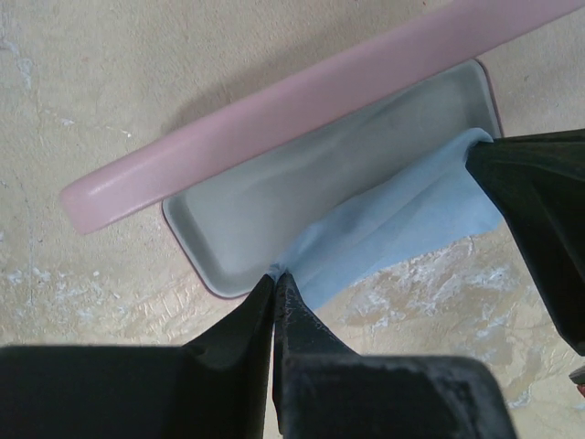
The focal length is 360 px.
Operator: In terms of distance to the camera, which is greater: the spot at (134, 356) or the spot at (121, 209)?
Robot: The spot at (121, 209)
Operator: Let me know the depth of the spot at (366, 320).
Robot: ~21.1 cm
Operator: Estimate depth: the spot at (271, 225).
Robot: ~18.5 cm
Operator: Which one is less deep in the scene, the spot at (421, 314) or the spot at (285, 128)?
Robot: The spot at (285, 128)
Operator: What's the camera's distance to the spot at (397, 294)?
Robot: ~20.6 cm
